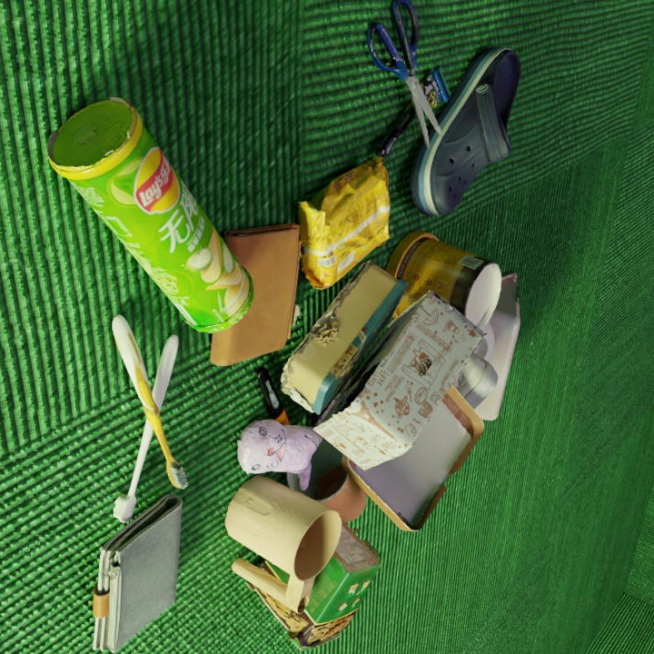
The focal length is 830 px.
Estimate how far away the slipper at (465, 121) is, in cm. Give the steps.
Opposite edges: (516, 53), (427, 215)
True size across the line of sight ≈ 22.9 cm
Size in the image = √((516 - 427)² + (215 - 53)²) = 185 px
Distance from the camera = focal length × true size / size in the image = 830 × 22.9 / 185 = 102.7 cm
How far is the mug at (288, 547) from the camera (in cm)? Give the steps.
Opposite edges: (227, 508), (328, 563)
True size across the line of sight ≈ 12.8 cm
Size in the image = √((328 - 227)² + (563 - 508)²) = 115 px
Distance from the camera = focal length × true size / size in the image = 830 × 12.8 / 115 = 92.4 cm
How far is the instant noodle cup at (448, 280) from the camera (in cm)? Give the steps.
Opposite edges: (386, 269), (501, 287)
True size across the line of sight ≈ 14.7 cm
Size in the image = √((501 - 386)² + (287 - 269)²) = 116 px
Distance from the camera = focal length × true size / size in the image = 830 × 14.7 / 116 = 105.2 cm
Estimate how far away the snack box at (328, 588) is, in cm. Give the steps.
Opposite edges: (275, 618), (370, 544)
True size across the line of sight ≈ 14.2 cm
Size in the image = √((370 - 275)² + (618 - 544)²) = 120 px
Distance from the camera = focal length × true size / size in the image = 830 × 14.2 / 120 = 98.2 cm
